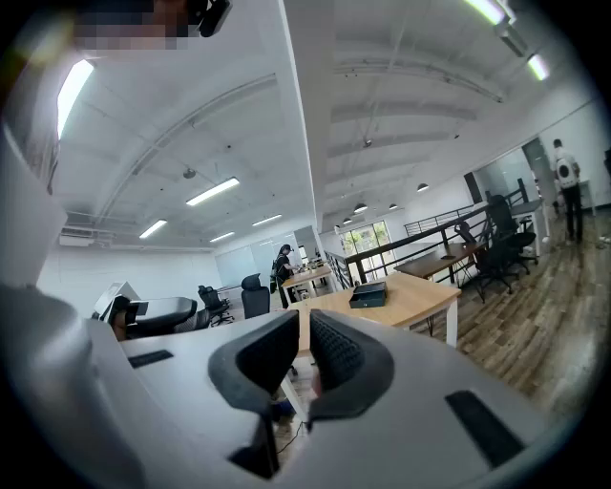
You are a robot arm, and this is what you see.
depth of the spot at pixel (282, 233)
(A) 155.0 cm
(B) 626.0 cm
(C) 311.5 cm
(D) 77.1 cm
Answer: (B)
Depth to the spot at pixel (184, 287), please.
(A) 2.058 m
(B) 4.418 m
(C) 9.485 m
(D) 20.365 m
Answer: (B)
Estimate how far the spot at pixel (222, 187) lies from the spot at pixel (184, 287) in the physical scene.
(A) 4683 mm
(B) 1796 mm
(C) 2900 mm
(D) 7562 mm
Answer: (A)
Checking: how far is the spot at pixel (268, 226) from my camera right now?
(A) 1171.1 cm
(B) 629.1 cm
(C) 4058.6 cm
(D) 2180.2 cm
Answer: (B)
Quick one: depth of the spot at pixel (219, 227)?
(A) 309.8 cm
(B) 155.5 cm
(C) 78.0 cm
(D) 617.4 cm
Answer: (D)
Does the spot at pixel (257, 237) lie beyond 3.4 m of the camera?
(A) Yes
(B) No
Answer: (A)
